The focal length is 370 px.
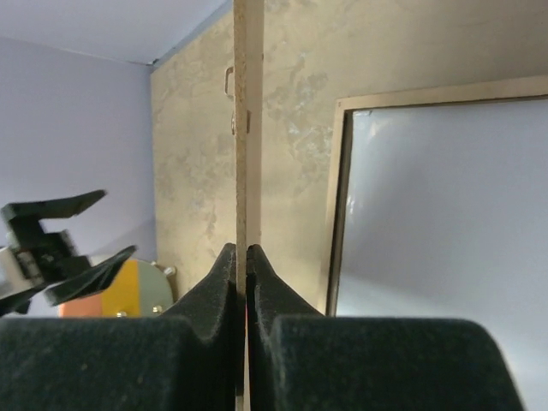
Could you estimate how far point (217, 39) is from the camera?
69.0 centimetres

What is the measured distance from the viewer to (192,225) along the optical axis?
79.1 cm

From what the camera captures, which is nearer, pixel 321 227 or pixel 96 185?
pixel 321 227

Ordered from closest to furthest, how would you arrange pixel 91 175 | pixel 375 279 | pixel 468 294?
pixel 468 294
pixel 375 279
pixel 91 175

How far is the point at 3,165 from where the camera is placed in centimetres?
77.1

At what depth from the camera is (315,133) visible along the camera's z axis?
50.8 cm

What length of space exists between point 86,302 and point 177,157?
0.36 meters

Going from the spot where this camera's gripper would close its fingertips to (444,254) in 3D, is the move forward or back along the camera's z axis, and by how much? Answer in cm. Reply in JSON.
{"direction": "forward", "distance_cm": 23.1}

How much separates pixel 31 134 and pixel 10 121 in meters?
0.05

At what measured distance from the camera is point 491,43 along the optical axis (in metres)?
0.34

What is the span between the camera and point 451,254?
1.229ft

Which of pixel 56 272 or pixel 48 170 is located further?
pixel 48 170

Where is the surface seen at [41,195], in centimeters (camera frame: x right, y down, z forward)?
(-53.7, -2.3, 81.6)

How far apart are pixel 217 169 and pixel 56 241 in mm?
310

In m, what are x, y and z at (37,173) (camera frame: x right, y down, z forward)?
(-0.543, -0.074, 0.811)

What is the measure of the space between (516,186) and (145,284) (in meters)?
0.70

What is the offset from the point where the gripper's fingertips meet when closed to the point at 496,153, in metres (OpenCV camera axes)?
(0.209, -0.064, 0.194)

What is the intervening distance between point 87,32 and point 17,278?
58.9 cm

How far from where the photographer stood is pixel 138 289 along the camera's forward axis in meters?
0.79

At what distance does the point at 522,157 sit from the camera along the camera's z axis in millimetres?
327

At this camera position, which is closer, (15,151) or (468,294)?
(468,294)

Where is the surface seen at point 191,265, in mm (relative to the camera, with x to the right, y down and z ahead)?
(-182, 132, 802)

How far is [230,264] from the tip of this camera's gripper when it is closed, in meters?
0.04

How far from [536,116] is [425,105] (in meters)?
0.10

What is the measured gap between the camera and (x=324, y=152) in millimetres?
498

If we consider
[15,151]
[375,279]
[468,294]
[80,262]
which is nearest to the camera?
[468,294]

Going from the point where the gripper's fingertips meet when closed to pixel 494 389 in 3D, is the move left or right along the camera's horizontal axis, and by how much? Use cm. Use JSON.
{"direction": "right", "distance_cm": 3.1}
